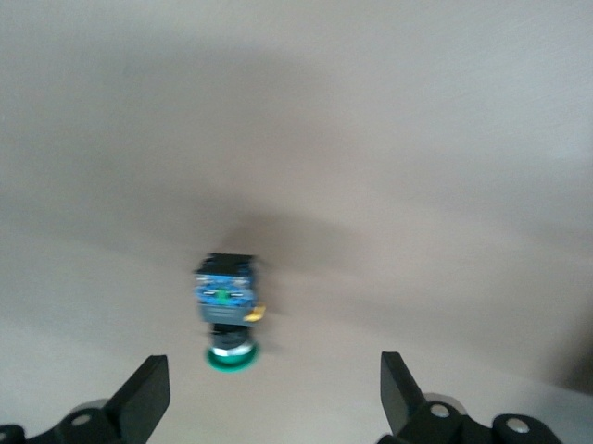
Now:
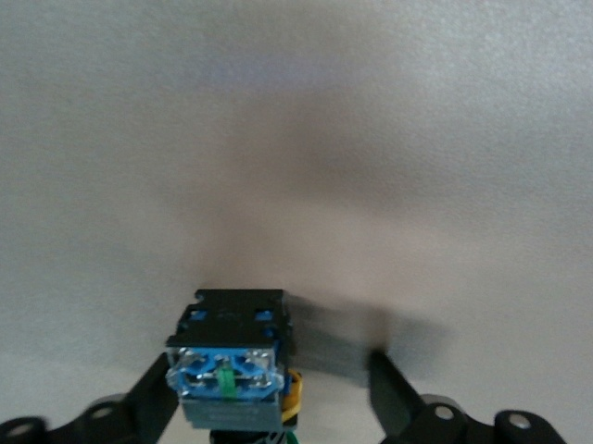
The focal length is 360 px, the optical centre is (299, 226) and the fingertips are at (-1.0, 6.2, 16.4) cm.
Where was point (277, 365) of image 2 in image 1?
[250, 288]
